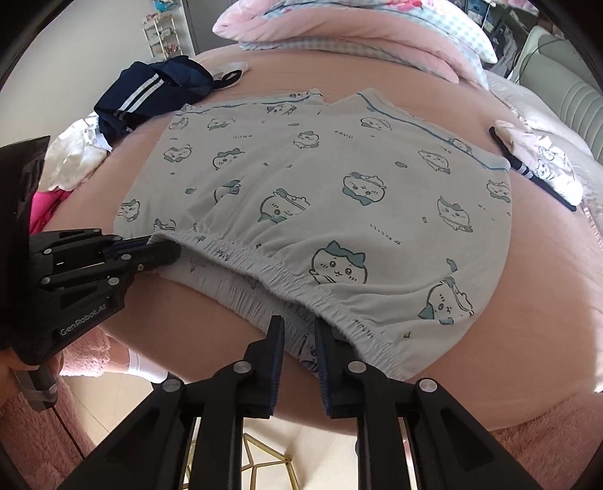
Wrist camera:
the spot at pixel (265, 370) depth (from camera):
7.8 cm
depth gap the spot at pixel (212, 133) vs the spot at pixel (424, 147):
3.5 cm
the spot at pixel (293, 248) depth:
14.4 cm
the spot at pixel (312, 230) depth:
15.5 cm
the spot at pixel (464, 279) depth estimate:
13.5 cm
